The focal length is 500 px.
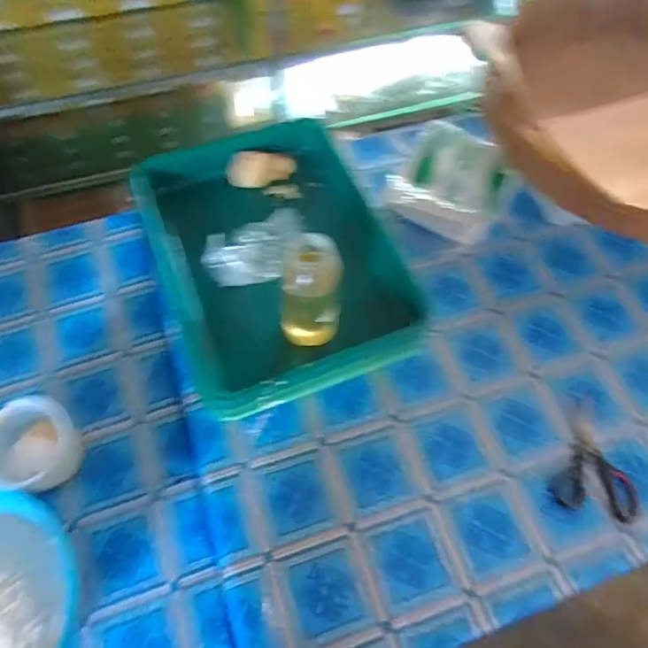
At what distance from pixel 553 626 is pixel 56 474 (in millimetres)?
1214

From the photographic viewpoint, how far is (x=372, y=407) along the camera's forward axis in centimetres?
60.7

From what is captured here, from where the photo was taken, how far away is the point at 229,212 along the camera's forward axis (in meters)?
0.68

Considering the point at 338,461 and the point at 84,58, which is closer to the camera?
the point at 338,461

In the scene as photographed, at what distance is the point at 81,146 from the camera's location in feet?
4.55

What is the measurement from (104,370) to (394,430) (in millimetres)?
393

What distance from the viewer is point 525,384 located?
0.64 m

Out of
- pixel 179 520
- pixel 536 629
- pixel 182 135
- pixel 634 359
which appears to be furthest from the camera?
pixel 182 135

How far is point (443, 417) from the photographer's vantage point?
2.013 feet

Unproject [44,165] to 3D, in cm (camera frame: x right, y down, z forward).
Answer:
(-74.0, -41.9, 132.0)

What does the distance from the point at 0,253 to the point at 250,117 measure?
0.92 metres

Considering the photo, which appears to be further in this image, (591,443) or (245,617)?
(591,443)

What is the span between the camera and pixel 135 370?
66.0 cm

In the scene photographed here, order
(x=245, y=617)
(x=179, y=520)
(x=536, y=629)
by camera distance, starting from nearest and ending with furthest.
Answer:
(x=245, y=617)
(x=179, y=520)
(x=536, y=629)

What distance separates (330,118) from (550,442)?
1.16m

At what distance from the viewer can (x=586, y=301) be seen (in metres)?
0.67

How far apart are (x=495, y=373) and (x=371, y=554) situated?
0.27 m

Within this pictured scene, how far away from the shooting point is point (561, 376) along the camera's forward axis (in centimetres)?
63.7

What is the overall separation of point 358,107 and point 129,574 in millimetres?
1346

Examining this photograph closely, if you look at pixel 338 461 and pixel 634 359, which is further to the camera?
pixel 634 359

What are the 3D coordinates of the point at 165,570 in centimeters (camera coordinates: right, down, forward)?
(-17.6, 27.3, 55.1)

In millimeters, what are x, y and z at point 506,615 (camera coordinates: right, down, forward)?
(187, 298, 508)

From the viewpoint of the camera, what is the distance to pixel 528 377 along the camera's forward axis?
643 mm
